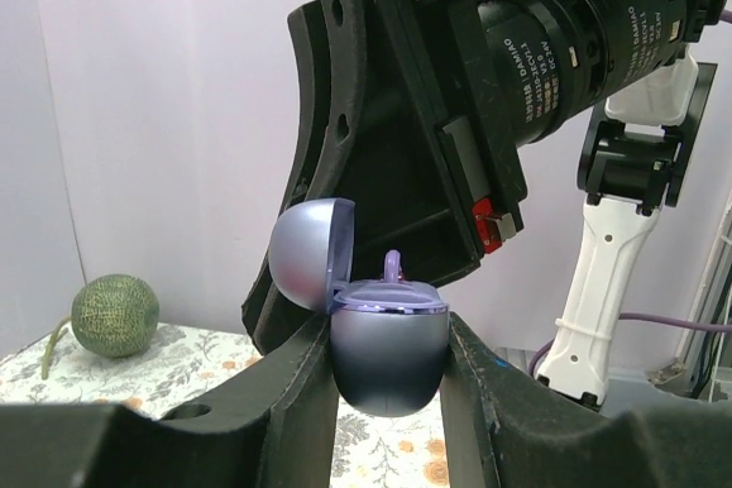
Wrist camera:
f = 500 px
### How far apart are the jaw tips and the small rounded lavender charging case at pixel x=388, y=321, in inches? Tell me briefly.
I'd put it at 1.8 inches.

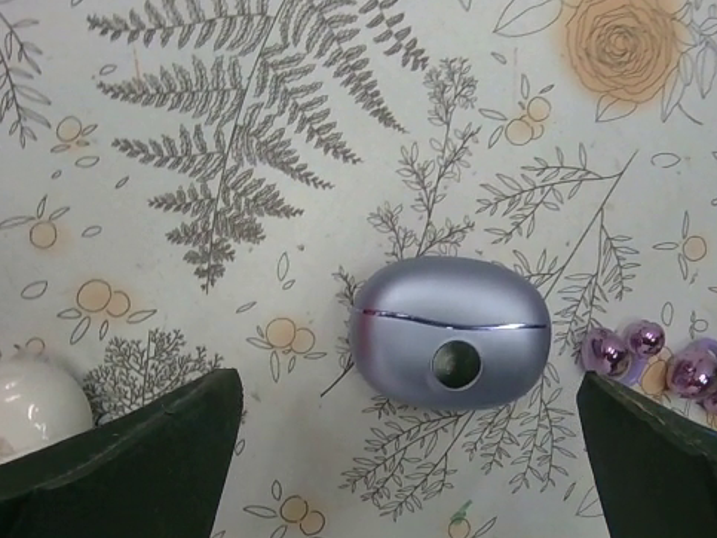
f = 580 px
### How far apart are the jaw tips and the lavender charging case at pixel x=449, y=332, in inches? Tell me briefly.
I'd put it at 1.1 inches.

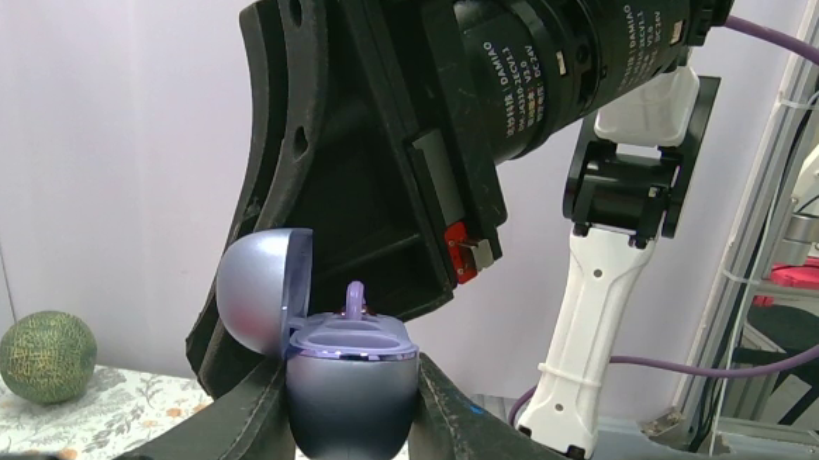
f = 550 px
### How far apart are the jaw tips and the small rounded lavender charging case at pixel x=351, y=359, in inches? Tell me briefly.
I'd put it at 1.8 inches.

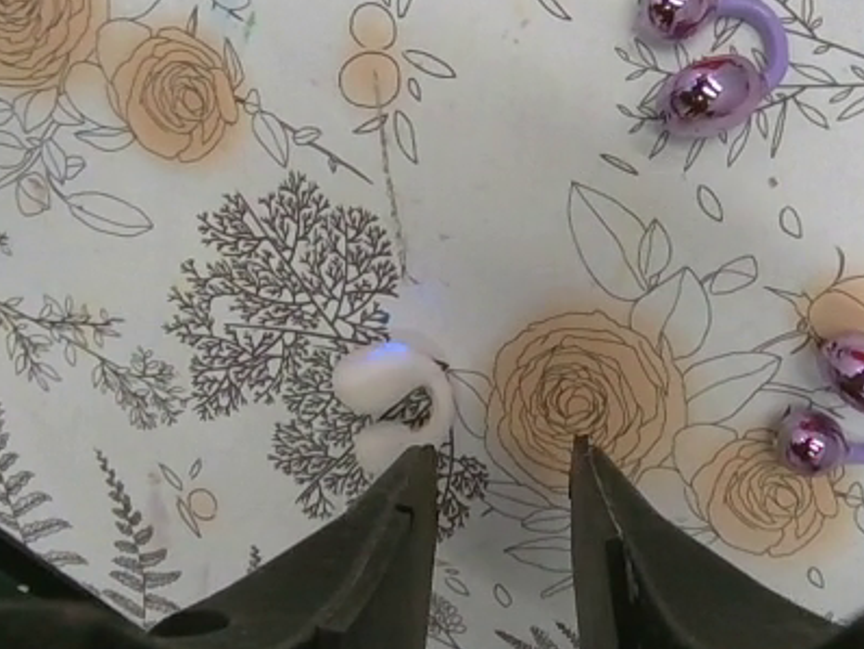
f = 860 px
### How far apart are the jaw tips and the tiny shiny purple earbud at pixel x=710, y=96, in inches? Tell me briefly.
I'd put it at 2.9 inches.

